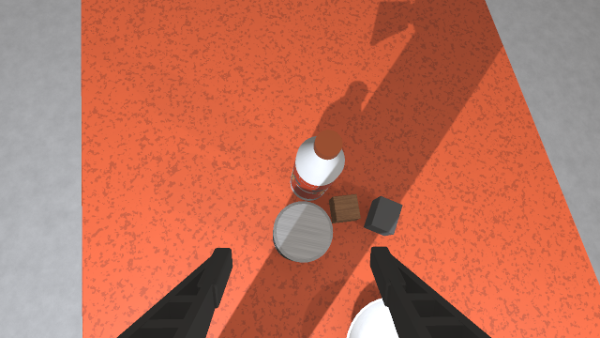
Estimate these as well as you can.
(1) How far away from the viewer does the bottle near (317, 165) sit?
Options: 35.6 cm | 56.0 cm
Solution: 35.6 cm
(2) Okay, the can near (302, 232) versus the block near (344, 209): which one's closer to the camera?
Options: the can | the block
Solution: the can
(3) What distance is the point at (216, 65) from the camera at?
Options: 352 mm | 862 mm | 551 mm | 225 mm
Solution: 551 mm
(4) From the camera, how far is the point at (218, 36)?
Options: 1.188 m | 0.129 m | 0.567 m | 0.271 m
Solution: 0.567 m
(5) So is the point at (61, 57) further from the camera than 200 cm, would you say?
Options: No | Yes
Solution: No
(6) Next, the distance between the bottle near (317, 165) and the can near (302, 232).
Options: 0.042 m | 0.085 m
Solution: 0.085 m
